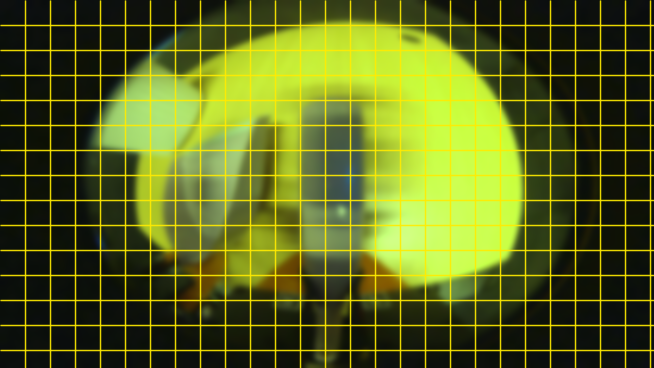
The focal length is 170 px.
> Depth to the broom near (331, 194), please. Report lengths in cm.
8.4 cm from the camera.
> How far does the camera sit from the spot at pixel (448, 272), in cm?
Estimated at 14.0 cm.
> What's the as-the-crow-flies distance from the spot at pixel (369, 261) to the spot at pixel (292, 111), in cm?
It's about 20.0 cm.
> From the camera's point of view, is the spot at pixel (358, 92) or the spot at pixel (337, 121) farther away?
The spot at pixel (358, 92), by depth.
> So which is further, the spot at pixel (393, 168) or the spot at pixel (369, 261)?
The spot at pixel (393, 168) is more distant.
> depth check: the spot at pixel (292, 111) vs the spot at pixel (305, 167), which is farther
The spot at pixel (292, 111) is further away.
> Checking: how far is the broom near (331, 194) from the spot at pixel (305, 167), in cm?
I'd say 2.2 cm.
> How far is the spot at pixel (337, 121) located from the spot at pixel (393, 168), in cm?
About 10.1 cm apart.
